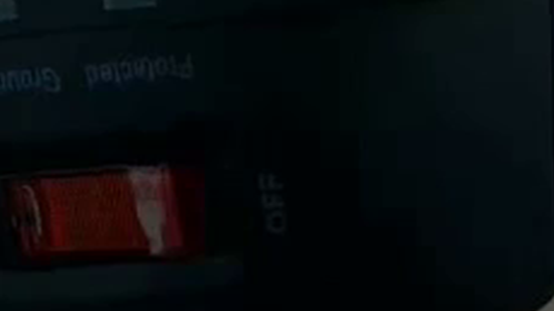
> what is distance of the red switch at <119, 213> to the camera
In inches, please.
3.1
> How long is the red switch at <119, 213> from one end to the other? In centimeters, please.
2.0
